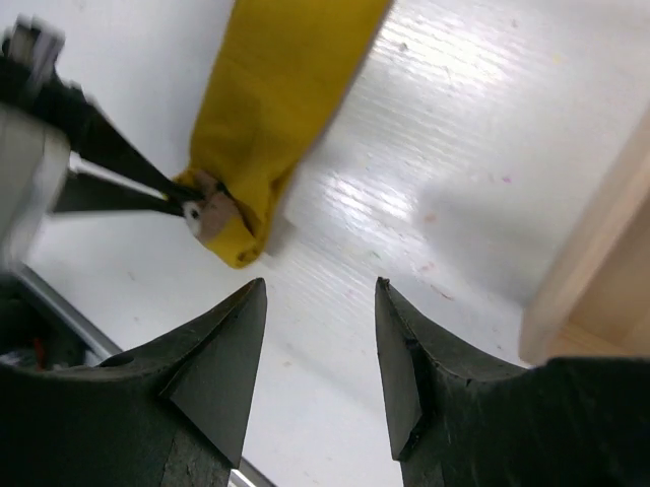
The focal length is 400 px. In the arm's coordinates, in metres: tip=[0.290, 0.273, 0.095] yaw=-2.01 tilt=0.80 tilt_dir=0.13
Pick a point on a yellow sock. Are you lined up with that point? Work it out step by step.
Yellow sock: at (289, 56)
Where the gripper would land if lowered vertically: (398, 246)
Gap right in the image ≈ -0.060 m
Gap up in the image ≈ 0.101 m
Image right, in the arm's axes = (cos(yaw), sin(yaw)) = (cos(-2.01), sin(-2.01)) = (-0.425, -0.905)
Image up, in the arm's axes = (-sin(yaw), cos(yaw)) = (0.905, -0.425)
Move = gap right × image right + gap up × image up = -0.060 × (-0.425, -0.905) + 0.101 × (0.905, -0.425) = (0.117, 0.011) m
Goal = tip + move = (0.290, 0.273) + (0.117, 0.011) = (0.407, 0.284) m
Length of the move = √(0.117² + 0.011²) = 0.118 m
Lined up (within 0.02 m)? 0.118 ≥ 0.02, so no
